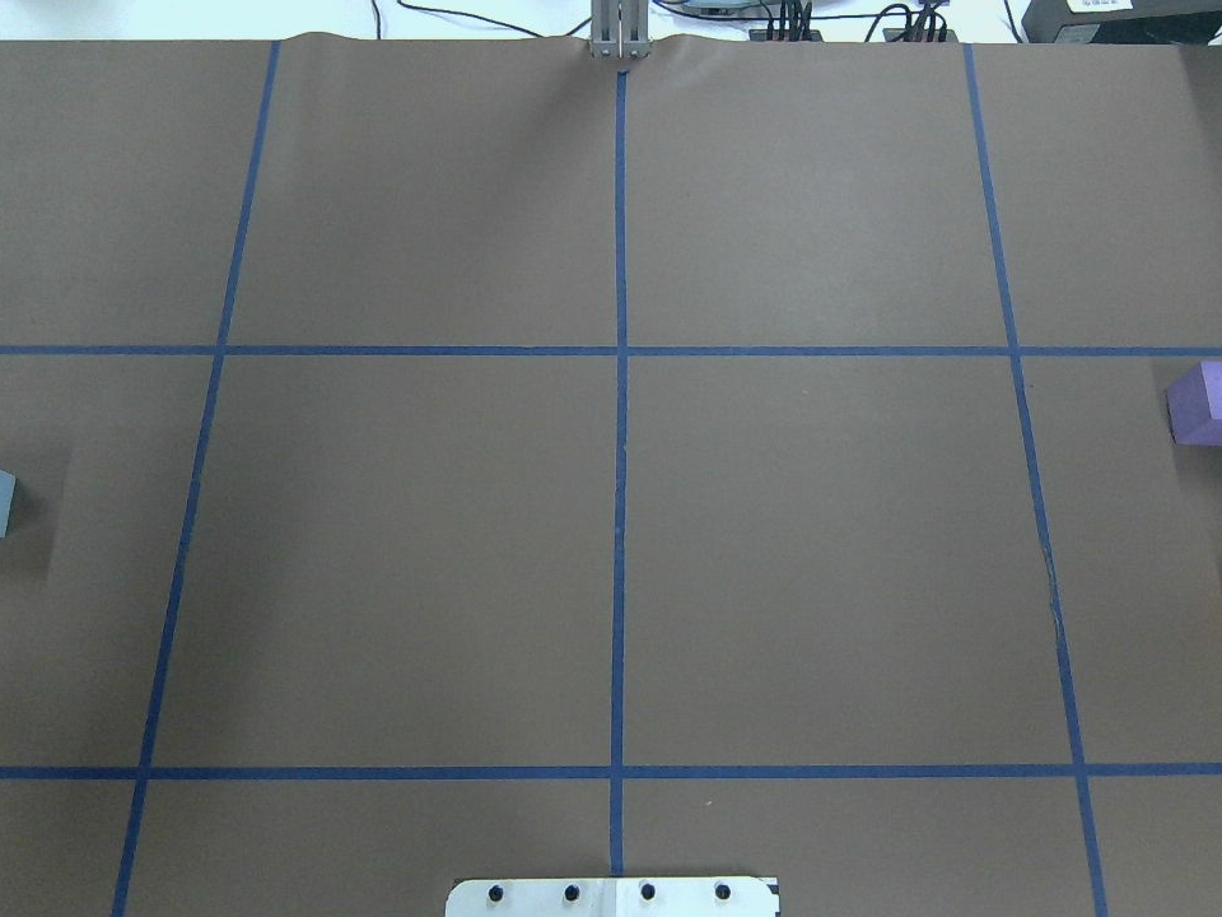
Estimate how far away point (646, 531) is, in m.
0.830
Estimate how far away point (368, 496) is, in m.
0.848
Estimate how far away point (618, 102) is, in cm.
101.6
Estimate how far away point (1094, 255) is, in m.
0.941
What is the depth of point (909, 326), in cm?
91.6
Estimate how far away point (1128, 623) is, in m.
0.811
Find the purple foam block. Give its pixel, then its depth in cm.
(1216, 403), 82.1 cm
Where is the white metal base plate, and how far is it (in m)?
(620, 897), 0.705 m
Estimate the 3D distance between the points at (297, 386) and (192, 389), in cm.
10.3
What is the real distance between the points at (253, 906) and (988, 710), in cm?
64.2
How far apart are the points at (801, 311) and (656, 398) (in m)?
0.181
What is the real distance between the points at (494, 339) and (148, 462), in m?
0.353
